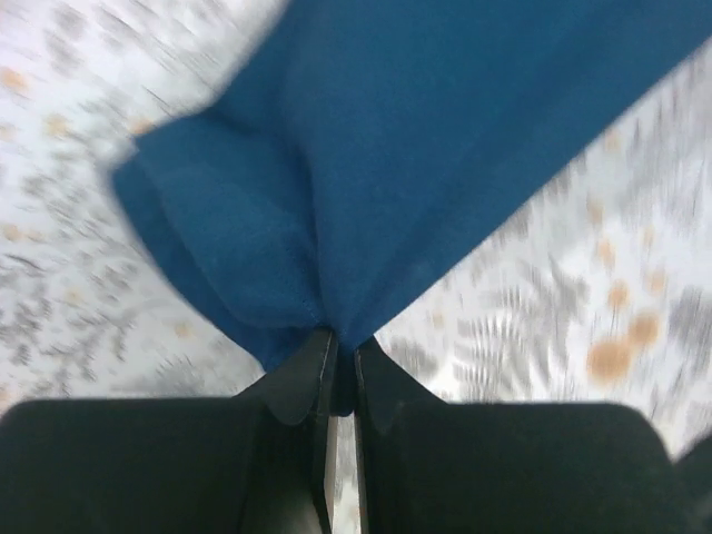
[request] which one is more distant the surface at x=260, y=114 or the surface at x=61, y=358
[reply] The surface at x=61, y=358 is deeper.
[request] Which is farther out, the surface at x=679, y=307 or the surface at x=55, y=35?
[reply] That's the surface at x=679, y=307.
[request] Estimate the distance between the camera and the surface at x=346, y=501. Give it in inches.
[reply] Estimated at 14.6 in.
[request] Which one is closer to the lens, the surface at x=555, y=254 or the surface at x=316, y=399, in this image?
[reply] It looks like the surface at x=316, y=399 is nearer.
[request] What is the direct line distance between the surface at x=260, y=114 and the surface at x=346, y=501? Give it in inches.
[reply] They're about 12.4 in apart.
